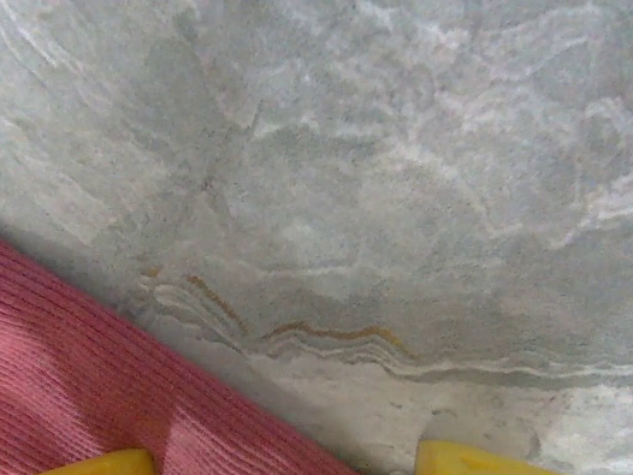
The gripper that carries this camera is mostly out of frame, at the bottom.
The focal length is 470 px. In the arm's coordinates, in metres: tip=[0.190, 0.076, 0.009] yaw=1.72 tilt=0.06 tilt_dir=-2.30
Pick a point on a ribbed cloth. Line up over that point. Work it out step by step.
Ribbed cloth: at (21, 379)
Spot straight below the gripper: (283, 466)
Offset right in the picture ≈ -0.046 m
Offset up in the picture ≈ 0.024 m
Picture right, in the arm's axes = (cos(yaw), sin(yaw)) = (cos(1.72), sin(1.72)) = (-0.149, 0.989)
Picture up, in the arm's axes = (-sin(yaw), cos(yaw)) = (-0.989, -0.149)
Move = offset right × picture right + offset up × picture up = -0.046 × (-0.149, 0.989) + 0.024 × (-0.989, -0.149) = (-0.017, -0.049) m
Target = tip + move = (0.190, 0.076) + (-0.017, -0.049) = (0.173, 0.027) m
Length of the move = √((-0.017)² + (-0.049)²) = 0.052 m
Already lined up (within 0.02 m)? 0.052 ≥ 0.02, so no
